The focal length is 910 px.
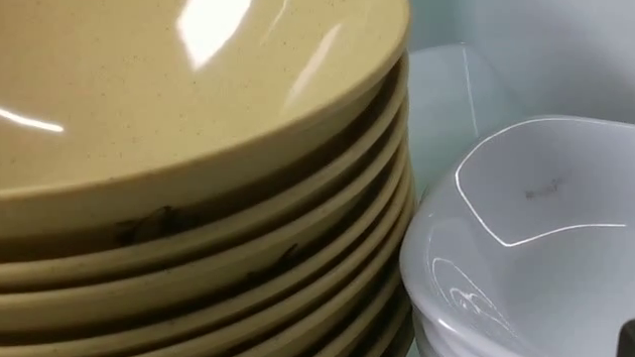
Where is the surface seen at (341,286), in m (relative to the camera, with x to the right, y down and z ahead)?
(0.007, 0.032, 0.269)

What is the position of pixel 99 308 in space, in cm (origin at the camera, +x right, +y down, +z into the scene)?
(-5.4, 3.2, 22.9)

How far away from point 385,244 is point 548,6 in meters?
0.27

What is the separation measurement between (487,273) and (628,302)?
0.04 meters

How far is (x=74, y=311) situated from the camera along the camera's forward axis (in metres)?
0.23

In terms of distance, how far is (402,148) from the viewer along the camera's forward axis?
28.6 cm

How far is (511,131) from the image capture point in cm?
31.5

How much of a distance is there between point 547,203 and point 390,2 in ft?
0.29

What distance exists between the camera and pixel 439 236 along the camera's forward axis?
292mm

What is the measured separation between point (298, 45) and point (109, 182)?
0.510ft

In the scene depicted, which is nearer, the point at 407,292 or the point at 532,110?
the point at 407,292

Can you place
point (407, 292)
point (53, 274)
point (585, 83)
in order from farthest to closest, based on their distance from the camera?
point (585, 83)
point (407, 292)
point (53, 274)

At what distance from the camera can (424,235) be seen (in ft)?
0.95

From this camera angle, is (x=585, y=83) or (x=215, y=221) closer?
(x=215, y=221)

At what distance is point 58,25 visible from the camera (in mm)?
378

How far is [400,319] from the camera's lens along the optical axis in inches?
11.66

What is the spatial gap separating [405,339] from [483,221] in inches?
1.84

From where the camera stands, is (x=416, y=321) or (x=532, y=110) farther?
(x=532, y=110)

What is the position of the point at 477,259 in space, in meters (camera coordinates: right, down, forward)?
(0.051, 0.026, 0.290)

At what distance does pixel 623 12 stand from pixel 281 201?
9.89 inches

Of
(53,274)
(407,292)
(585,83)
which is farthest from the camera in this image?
(585,83)

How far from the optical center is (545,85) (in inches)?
20.48

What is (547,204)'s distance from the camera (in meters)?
0.31
